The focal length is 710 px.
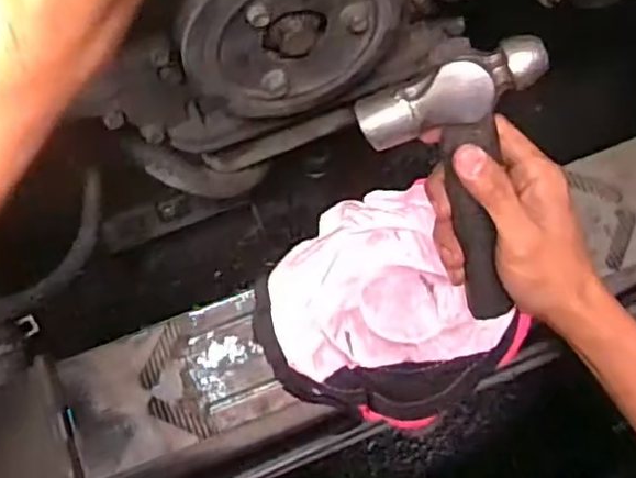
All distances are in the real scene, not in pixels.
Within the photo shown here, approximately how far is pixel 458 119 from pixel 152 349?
10.38 inches

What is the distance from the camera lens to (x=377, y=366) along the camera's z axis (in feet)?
1.530

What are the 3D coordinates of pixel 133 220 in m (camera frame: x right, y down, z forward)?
(-0.227, -0.023, 0.892)

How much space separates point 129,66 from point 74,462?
0.892 feet

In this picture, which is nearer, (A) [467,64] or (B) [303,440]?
(A) [467,64]

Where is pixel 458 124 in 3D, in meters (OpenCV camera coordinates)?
(0.083, -0.067, 0.415)

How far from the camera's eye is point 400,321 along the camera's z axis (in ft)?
1.563

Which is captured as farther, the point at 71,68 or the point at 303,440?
the point at 303,440

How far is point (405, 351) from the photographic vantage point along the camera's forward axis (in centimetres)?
47.1

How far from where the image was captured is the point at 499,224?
16.16 inches

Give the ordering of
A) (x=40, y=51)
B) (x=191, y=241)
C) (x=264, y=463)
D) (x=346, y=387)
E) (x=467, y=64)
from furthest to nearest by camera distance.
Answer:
(x=191, y=241) → (x=264, y=463) → (x=346, y=387) → (x=467, y=64) → (x=40, y=51)

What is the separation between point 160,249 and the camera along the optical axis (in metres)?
1.034

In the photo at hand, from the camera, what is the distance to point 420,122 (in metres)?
0.416

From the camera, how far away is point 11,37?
0.209 m

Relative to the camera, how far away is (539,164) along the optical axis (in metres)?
0.428

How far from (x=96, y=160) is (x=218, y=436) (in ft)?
1.532

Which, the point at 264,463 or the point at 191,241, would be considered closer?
the point at 264,463

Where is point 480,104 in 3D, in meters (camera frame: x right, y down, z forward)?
(0.093, -0.076, 0.403)

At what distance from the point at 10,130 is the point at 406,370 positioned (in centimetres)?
31.8

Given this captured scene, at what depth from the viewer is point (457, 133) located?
41.7 cm

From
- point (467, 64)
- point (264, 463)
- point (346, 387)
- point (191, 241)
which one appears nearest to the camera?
point (467, 64)

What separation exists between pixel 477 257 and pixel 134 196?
1.797ft

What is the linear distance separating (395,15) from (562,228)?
0.620ft
